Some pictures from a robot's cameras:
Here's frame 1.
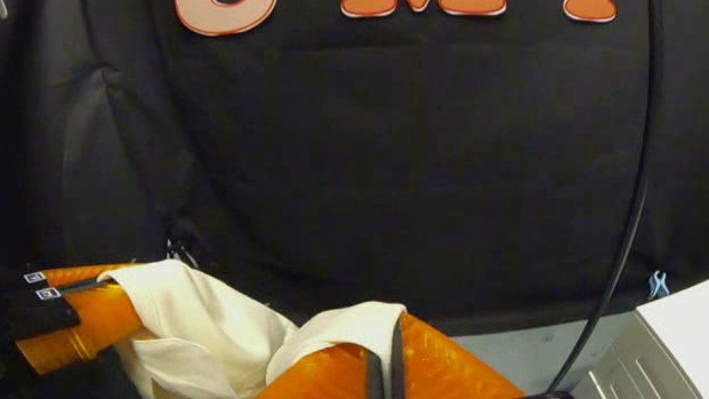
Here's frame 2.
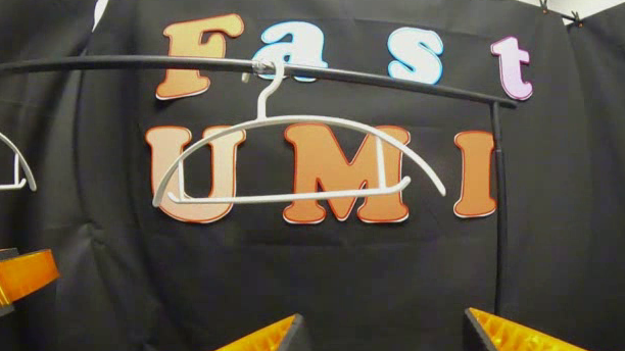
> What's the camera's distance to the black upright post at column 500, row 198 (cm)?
53.9 cm
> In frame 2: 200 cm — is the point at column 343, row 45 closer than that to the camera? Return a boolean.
true
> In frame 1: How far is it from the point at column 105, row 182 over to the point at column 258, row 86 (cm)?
50.1 cm
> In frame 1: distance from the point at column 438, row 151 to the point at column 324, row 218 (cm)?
36.4 cm
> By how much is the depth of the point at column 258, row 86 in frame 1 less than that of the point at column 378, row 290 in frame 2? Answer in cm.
13.7 cm
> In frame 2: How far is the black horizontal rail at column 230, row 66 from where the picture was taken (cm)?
40.2 cm
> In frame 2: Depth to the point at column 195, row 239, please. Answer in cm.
95.6 cm
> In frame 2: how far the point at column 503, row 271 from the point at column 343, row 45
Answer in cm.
90.0 cm
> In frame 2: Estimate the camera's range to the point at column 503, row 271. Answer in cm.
51.8 cm
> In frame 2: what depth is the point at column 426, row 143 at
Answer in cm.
101.1 cm
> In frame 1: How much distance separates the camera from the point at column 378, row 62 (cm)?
77.3 cm
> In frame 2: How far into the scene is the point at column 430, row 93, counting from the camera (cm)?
49.7 cm
